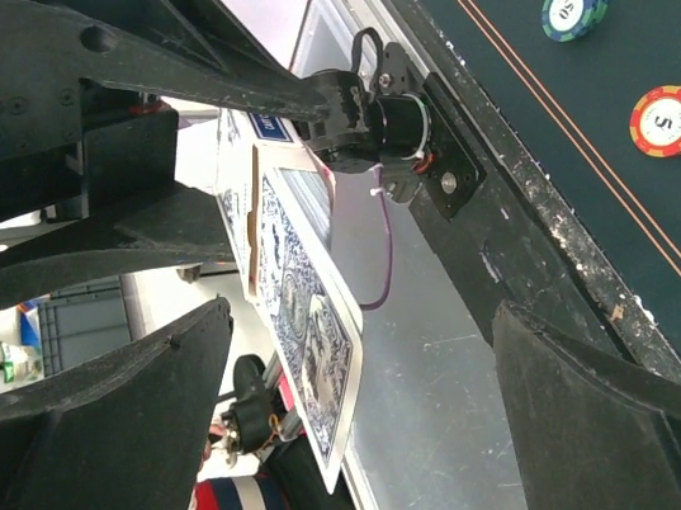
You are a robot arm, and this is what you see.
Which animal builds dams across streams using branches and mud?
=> Beavers build dams across streams using branches and mud.
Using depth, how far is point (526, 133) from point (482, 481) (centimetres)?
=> 34.9
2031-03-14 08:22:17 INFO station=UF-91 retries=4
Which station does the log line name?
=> The log line names station UF-91.
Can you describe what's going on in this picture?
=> Black gripper parts frame the view, with a patterned blue and white playing card and its box near the middle. A dark table with poker chips is on the right, beside a scuffed grey surface. Equipment and a grey bin can be seen in the background on the left.
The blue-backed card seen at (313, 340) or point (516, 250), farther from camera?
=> point (516, 250)
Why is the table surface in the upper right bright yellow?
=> It isn't yellow; it's dark green-blue.
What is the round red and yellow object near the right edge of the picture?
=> It is a poker chip with a white center.
